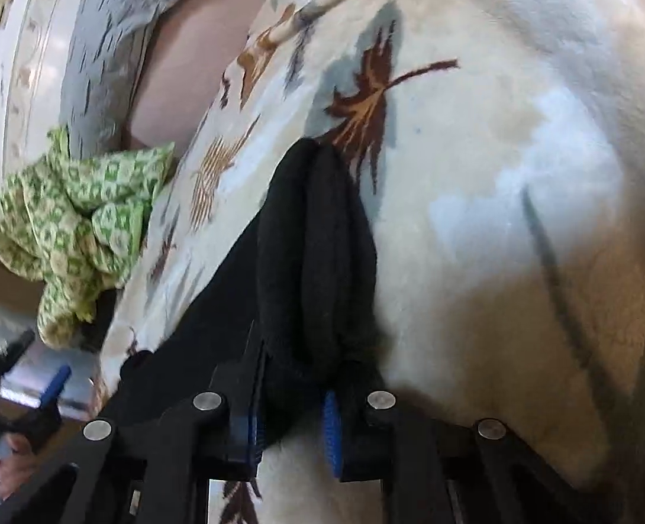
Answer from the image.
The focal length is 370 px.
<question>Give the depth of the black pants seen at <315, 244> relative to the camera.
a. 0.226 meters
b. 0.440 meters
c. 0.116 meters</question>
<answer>c. 0.116 meters</answer>
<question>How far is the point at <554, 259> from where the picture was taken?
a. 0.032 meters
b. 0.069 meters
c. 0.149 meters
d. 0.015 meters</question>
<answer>b. 0.069 meters</answer>
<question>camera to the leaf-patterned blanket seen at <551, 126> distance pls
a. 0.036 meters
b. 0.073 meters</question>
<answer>b. 0.073 meters</answer>
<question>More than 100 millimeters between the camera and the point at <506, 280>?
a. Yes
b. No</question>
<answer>b. No</answer>
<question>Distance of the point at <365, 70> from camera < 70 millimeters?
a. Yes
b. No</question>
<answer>b. No</answer>
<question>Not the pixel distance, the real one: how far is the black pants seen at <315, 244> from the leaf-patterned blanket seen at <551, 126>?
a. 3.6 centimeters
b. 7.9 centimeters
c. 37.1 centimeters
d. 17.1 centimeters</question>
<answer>b. 7.9 centimeters</answer>
